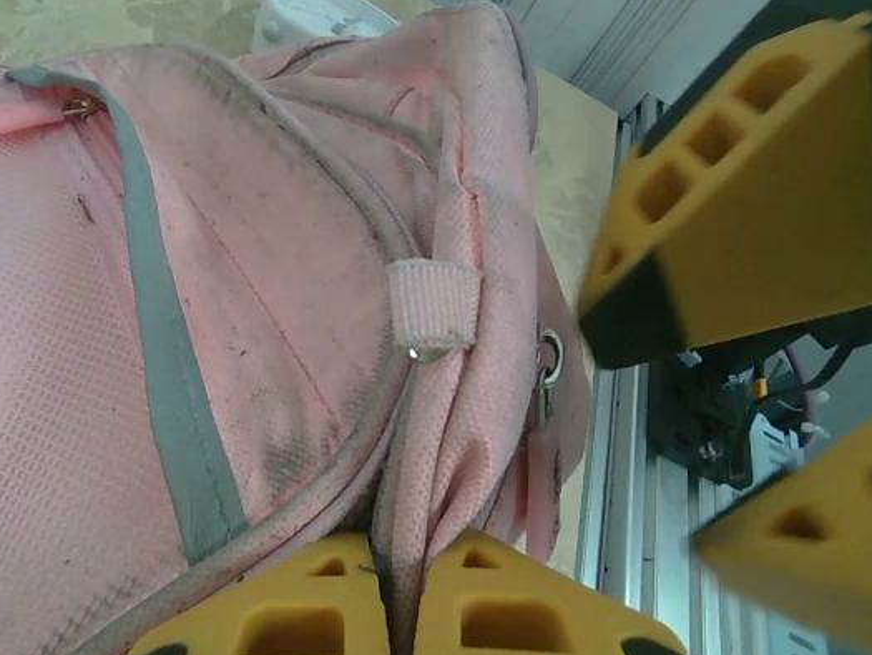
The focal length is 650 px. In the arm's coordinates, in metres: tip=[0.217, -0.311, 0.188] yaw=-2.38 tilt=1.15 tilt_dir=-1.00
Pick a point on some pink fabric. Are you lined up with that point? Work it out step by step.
Pink fabric: pixel (416, 479)
Going straight down, the gripper lands at: (406, 570)
Error right in the image ≈ -0.006 m
Error up in the image ≈ 0.006 m
Image right, in the arm's axes = (cos(yaw), sin(yaw)) = (cos(-2.38), sin(-2.38)) = (-0.724, -0.690)
Image up, in the arm's axes = (-sin(yaw), cos(yaw)) = (0.690, -0.724)
Move = error right × image right + error up × image up = -0.006 × (-0.724, -0.690) + 0.006 × (0.690, -0.724) = (0.008, 0.000) m
New position = tip + move = (0.217, -0.311) + (0.008, 0.000) = (0.225, -0.311) m
Distance to move = √(0.008² + 0.000²) = 0.008 m
Lined up (within 0.02 m)? 0.008 < 0.02, so yes
